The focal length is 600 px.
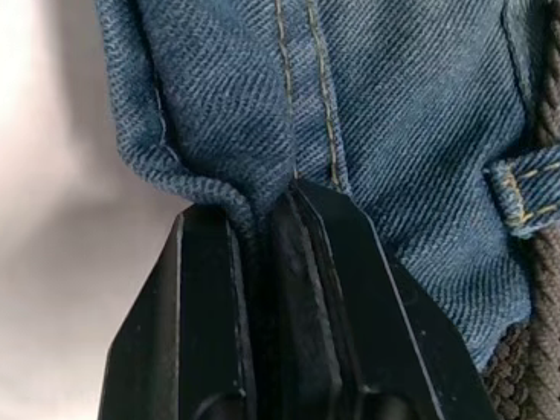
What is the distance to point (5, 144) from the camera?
8.5 cm

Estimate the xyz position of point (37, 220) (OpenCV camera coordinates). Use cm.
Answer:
(-3.8, 0.2, 9.0)

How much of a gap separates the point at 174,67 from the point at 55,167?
0.086ft

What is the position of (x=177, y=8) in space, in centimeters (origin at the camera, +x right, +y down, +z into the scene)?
(-1.3, -2.6, 7.5)

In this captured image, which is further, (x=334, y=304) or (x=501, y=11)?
(x=501, y=11)

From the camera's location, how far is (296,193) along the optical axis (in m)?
0.081

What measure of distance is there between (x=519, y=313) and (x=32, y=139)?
8.8 centimetres

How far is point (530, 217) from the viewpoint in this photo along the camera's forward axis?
109mm

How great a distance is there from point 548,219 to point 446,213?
0.020 m

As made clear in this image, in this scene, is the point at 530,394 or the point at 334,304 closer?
the point at 334,304

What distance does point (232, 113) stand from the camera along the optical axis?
0.082 meters

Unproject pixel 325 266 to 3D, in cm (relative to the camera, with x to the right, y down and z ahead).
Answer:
(0.5, 0.6, 7.0)

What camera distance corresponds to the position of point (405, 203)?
10.3 cm

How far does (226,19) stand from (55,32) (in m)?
0.027

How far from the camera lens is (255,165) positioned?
82 millimetres

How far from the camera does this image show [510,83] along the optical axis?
11.1 cm

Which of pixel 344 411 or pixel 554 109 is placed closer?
pixel 344 411

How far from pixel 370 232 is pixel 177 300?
2.5 cm

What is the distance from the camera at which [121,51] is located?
0.253 feet

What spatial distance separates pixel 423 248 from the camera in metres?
0.103
